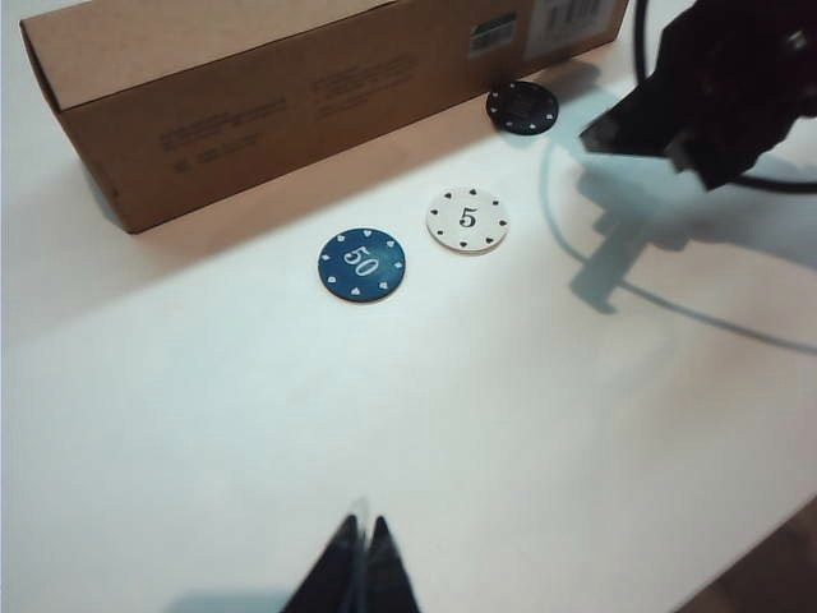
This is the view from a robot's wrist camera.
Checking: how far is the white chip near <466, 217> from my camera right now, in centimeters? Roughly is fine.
~27 cm
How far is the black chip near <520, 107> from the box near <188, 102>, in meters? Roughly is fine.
~0.17 m
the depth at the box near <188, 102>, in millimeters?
~227 mm
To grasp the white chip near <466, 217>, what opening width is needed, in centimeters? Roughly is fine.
~4 cm
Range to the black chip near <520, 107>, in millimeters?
~309 mm
